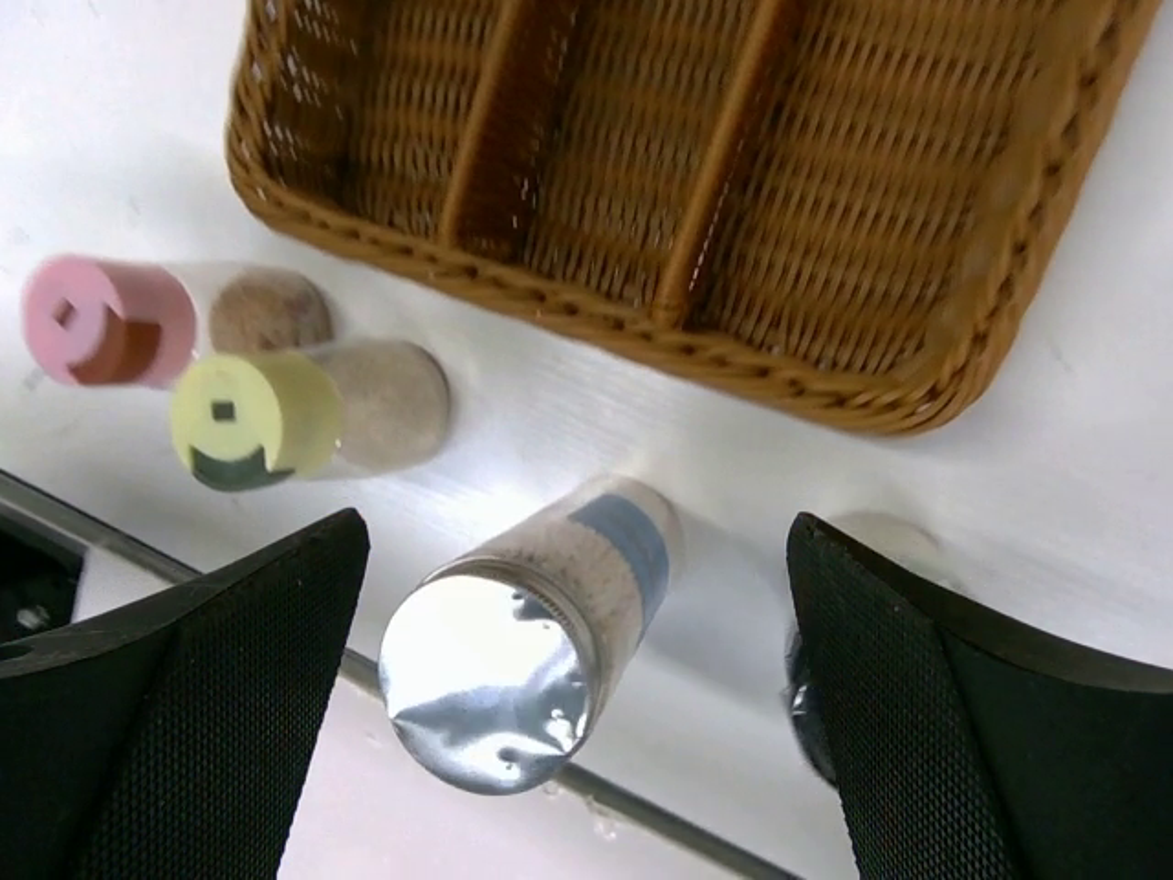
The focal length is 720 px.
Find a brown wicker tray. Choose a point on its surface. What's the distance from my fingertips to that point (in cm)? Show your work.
Where the fingertips would meet: pixel (574, 527), depth ≈ 14.9 cm
Brown wicker tray: pixel (796, 211), depth ≈ 27.8 cm
Ahead = object depth − fingertip depth = 27.8 − 14.9 = 12.9 cm
Right of the fingertips ≈ 8.1 cm
Down from the fingertips ≈ -10.6 cm
Distance = √(ahead² + right² + down²) = √(12.9² + 8.1² + (-10.6)²) = 18.6 cm
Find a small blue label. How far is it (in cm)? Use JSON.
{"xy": [609, 514], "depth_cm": 24.8}
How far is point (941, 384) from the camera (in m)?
0.221
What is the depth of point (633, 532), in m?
0.246
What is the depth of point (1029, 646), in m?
0.079
